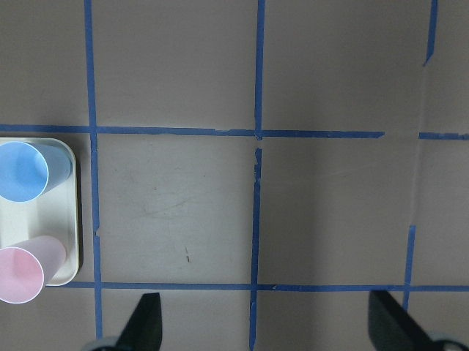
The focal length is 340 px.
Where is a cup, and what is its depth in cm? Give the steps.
Location: (28, 277)
Edge pixels: (32, 238), (32, 298)
Size in pixels = 298 - 238 = 60 px
True size ~ 8.2 cm
Distance from the camera = focal length * true size / size in pixels = 340 * 8.2 / 60 = 46.5 cm
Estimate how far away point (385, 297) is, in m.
0.135
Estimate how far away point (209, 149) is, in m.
0.500
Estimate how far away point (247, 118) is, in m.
0.495
